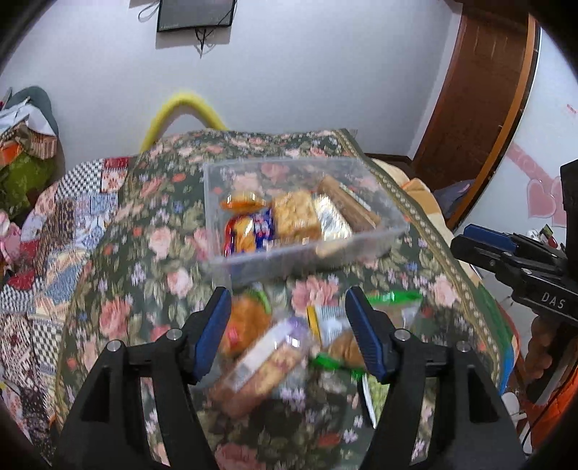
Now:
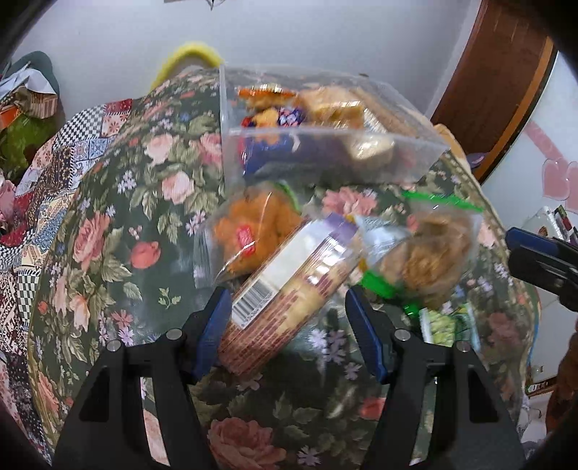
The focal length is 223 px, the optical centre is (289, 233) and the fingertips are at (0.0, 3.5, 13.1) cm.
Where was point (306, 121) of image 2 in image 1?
[275, 238]
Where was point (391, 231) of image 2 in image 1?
[341, 321]
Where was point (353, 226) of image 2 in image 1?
[307, 324]
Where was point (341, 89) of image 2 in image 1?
[305, 195]
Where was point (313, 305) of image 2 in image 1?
[278, 378]
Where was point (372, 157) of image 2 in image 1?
[334, 252]
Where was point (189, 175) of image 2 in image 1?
[188, 272]
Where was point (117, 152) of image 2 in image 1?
[124, 240]
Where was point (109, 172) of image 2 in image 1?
[121, 261]
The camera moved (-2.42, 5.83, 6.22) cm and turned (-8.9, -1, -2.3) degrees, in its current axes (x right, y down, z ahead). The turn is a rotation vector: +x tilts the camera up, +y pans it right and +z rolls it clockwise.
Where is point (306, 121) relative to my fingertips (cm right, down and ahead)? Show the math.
Same point in image 1: (275, 238)
Lens distortion: too large to triangulate
Estimated depth: about 16.6 cm
Right of the camera: about 1.4 cm
Down from the camera: about -9.2 cm
Offset = (right, down, depth) - fingertips = (1.4, -9.2, 16.6) - (0.0, 3.5, 13.1) = (1.4, -12.7, 3.5) cm
Between the fingers? no
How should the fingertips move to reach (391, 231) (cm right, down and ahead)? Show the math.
Same point in image 1: (341, 321)
Lens distortion: too large to triangulate
Estimated depth: about 15.7 cm
Right of the camera: about 7.8 cm
Down from the camera: about -0.2 cm
Offset = (right, down, depth) - fingertips = (7.8, -0.2, 15.7) - (0.0, 3.5, 13.1) = (7.8, -3.7, 2.6) cm
Between the fingers? no
